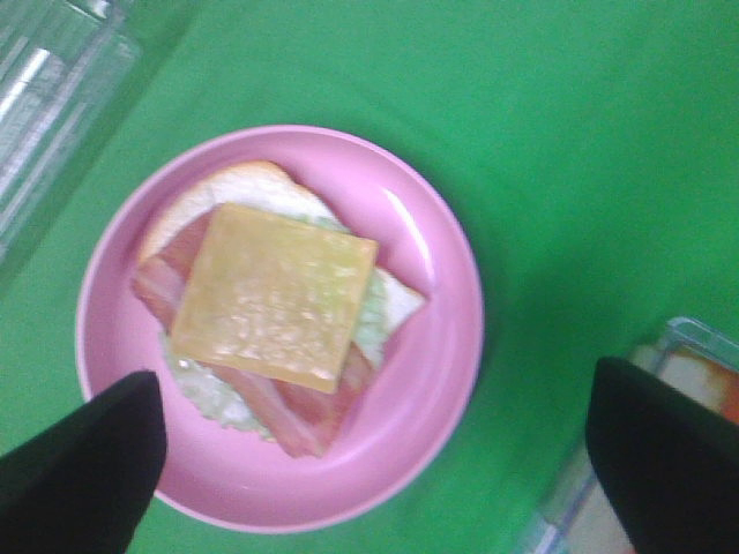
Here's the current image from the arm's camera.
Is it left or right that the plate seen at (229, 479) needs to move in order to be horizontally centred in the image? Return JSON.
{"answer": "right"}

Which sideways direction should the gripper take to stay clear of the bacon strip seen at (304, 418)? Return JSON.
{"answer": "right"}

